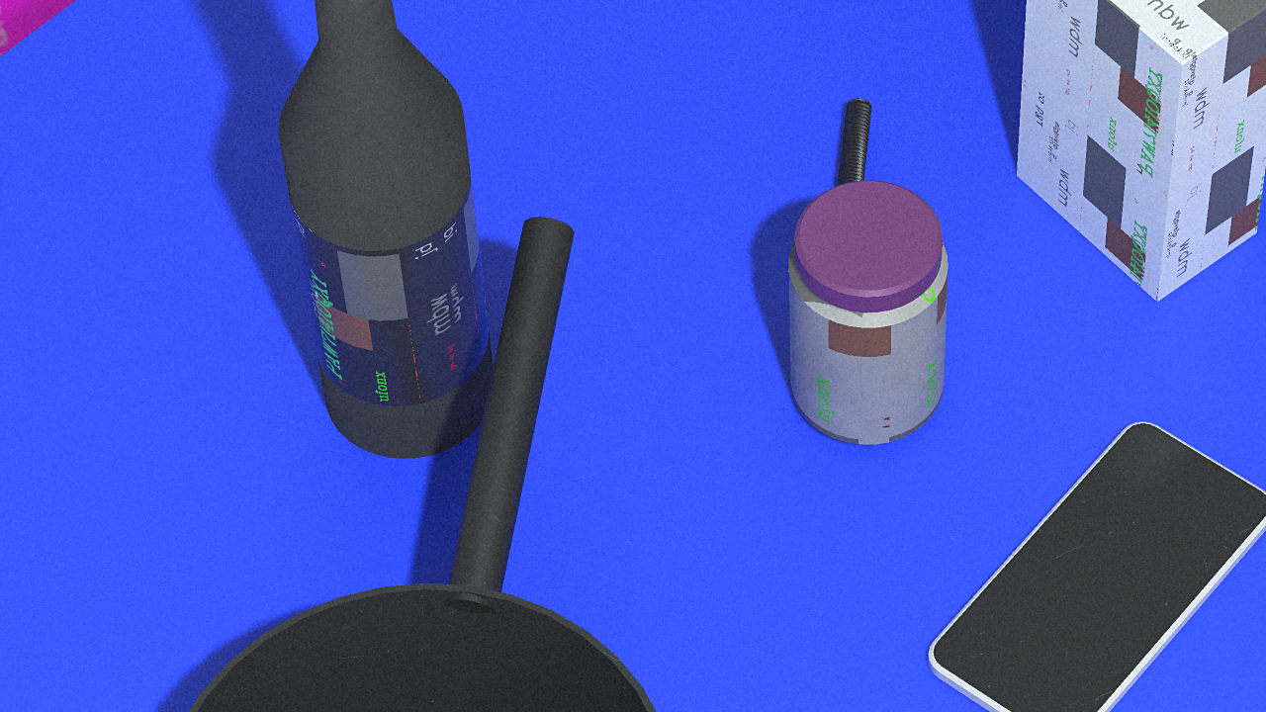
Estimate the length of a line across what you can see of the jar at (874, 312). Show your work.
Physical size ~ 6.6 cm
Edges: (789, 312), (946, 312)
Size in pixels = 946 - 789 = 157 px
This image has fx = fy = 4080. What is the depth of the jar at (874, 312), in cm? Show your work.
Distance from the camera = focal length * physical size / size in pixels = 4080 * 6.6 / 157 = 171.5 cm
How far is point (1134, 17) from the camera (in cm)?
170.9
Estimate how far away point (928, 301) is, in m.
1.72
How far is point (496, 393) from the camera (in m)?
1.65
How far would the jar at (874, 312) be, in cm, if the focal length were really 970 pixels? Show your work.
Distance from the camera = focal length * physical size / size in pixels = 970 * 6.6 / 157 = 40.8 cm
